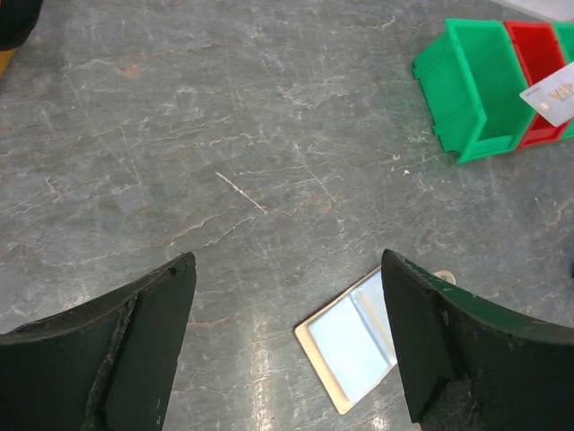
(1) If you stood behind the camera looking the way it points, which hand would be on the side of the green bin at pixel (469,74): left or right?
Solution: Right.
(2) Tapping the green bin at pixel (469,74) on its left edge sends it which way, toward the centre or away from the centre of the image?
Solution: Away from the centre.
